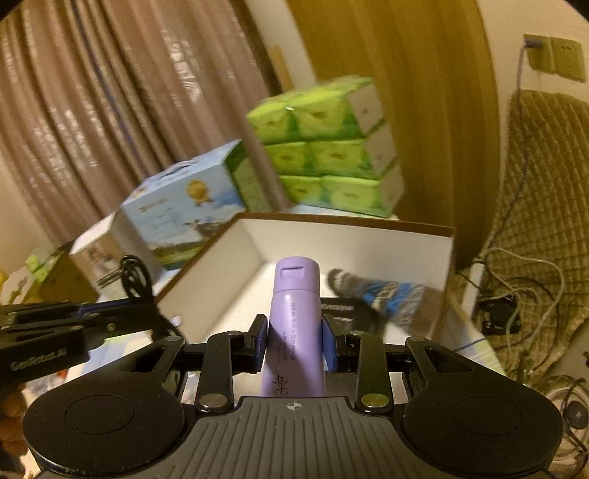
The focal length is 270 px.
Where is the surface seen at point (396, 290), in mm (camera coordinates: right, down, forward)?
(122, 41, 311)

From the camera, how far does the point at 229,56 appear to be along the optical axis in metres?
1.062

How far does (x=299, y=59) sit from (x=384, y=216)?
0.423m

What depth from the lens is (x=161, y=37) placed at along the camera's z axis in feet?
2.995

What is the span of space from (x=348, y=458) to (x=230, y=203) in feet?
1.606

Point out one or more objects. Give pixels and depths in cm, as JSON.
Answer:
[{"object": "purple bottle", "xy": [295, 324], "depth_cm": 12.9}, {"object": "rolled grey-and-blue sock", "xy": [383, 295], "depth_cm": 30.0}, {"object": "flat black package", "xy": [341, 308], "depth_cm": 32.7}]

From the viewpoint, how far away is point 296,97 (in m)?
0.440

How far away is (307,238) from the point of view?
404mm

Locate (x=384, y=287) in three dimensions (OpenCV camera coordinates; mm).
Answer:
(106, 37, 309)

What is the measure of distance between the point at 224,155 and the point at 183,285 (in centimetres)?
24.1

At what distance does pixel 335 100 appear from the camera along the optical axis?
1.226 ft

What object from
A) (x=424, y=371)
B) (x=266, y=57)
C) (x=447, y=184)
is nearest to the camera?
(x=424, y=371)

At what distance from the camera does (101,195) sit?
1306 mm

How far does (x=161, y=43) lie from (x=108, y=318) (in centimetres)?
144.6

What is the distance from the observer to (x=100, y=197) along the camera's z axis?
4.291ft

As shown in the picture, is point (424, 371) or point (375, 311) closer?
point (424, 371)

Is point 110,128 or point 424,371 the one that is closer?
point 424,371

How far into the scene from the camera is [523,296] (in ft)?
1.839
